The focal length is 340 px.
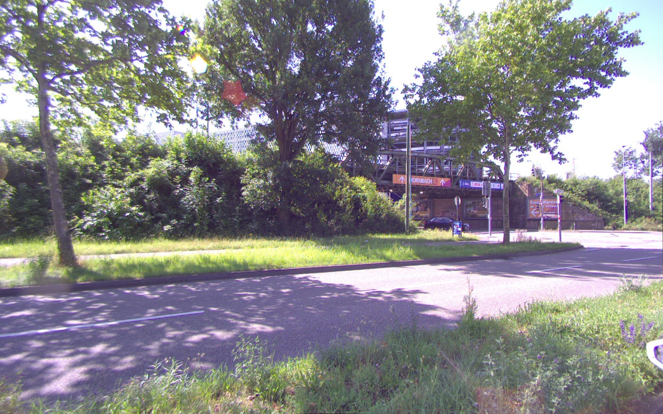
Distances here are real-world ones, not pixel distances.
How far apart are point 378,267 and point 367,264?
0.58m

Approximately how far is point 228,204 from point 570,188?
47345 millimetres

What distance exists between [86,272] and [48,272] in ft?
2.81

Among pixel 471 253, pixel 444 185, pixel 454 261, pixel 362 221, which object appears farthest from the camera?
pixel 444 185

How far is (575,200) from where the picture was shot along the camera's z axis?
147 feet

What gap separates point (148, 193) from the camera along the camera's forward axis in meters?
19.8

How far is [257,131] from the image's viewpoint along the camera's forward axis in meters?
18.6

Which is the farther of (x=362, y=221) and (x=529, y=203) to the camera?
(x=529, y=203)

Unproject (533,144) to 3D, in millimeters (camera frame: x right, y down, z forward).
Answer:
(11775, -3700, 20059)

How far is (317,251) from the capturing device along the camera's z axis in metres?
11.6

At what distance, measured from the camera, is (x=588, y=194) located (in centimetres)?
4579

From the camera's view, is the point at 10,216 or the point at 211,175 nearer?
the point at 10,216

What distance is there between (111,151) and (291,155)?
40.2 ft

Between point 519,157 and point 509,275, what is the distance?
48.4 ft

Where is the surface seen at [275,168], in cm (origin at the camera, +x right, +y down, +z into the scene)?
(-351, -238, 2049)

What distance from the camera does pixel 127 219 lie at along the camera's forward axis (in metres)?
18.8

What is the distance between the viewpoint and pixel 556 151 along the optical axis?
760 inches

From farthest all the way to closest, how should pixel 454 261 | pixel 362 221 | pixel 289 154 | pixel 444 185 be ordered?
pixel 444 185
pixel 362 221
pixel 289 154
pixel 454 261

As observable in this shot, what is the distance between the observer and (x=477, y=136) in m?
19.7

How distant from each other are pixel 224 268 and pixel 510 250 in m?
11.9

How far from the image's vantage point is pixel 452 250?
13790mm

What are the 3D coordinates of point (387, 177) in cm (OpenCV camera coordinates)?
(634, -356, 4001)

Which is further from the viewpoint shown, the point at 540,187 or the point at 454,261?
the point at 540,187
